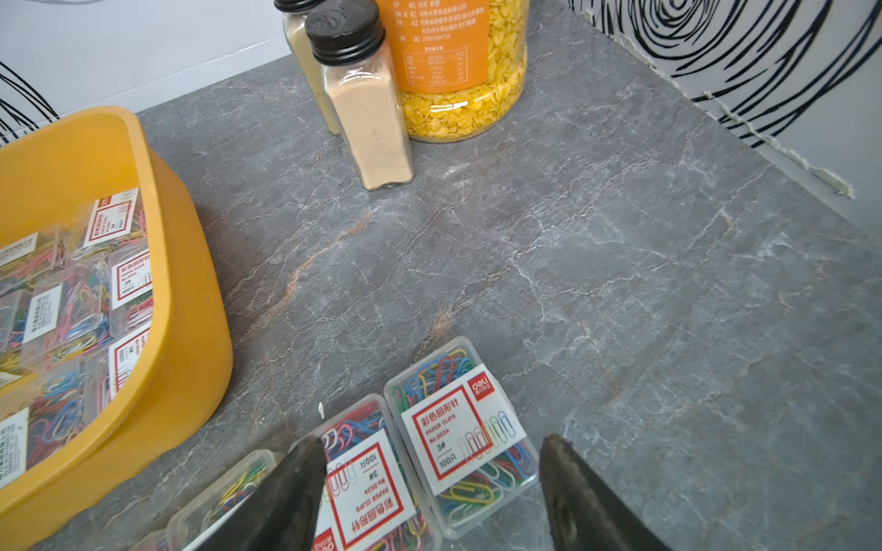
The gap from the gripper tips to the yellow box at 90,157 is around 33 cm.
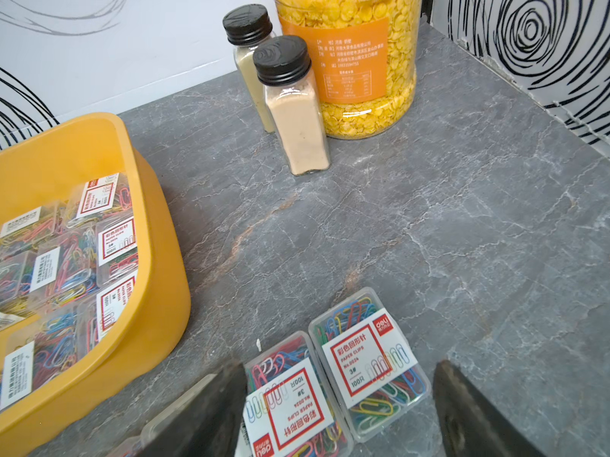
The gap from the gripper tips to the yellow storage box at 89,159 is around 33 cm.
